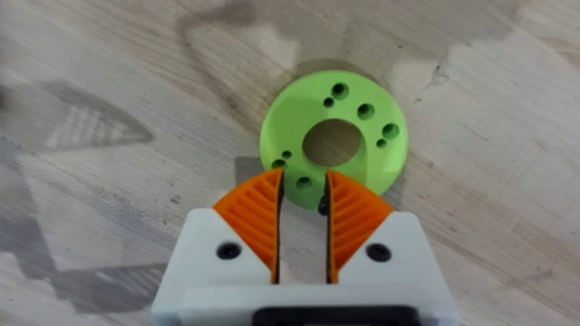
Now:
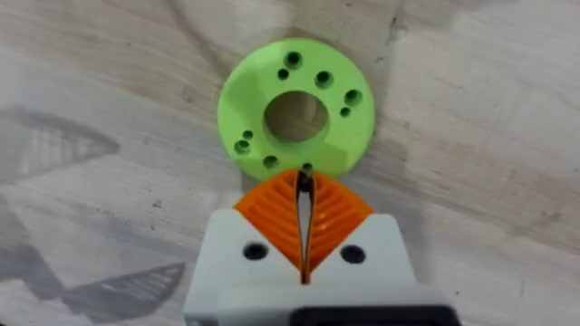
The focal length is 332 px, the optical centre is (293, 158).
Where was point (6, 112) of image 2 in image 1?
[50, 85]
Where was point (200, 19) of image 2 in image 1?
[262, 34]
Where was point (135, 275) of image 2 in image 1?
[134, 268]
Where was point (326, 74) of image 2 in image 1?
[367, 107]
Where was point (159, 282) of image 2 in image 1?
[155, 279]
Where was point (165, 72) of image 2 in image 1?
[216, 76]
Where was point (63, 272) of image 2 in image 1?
[61, 253]
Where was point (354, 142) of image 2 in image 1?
[383, 172]
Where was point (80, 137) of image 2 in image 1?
[116, 121]
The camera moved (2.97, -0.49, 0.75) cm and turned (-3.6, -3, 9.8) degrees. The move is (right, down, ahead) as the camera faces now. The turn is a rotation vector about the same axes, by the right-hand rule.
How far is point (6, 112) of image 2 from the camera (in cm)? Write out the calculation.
In image 1: (50, 85)
Lens distortion: small
With the camera's turn undone = (50, 85) rotated by (3.6, 3, -9.8) degrees = (63, 106)
Disparity in x = 63 − 6 = 57 px
Pixels from centre = 63 − 293 = -230 px
Depth = (focal length × move right − pixels from centre × move ahead) / disparity = (332 × 2.97 − (-230) × 0.75) / 57 = (986.04 − (-172.5)) / 57 = 1158.54 / 57 = 20.3 cm
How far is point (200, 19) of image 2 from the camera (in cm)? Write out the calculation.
In image 1: (262, 34)
Lens distortion: small
With the camera's turn undone = (262, 34) rotated by (3.6, 3, -9.8) degrees = (256, 16)
Disparity in x = 256 − 200 = 56 px
Pixels from centre = 256 − 293 = -37 px
Depth = (focal length × move right − pixels from centre × move ahead) / disparity = (332 × 2.97 − (-37) × 0.75) / 56 = (986.04 − (-27.75)) / 56 = 1013.79 / 56 = 18.1 cm
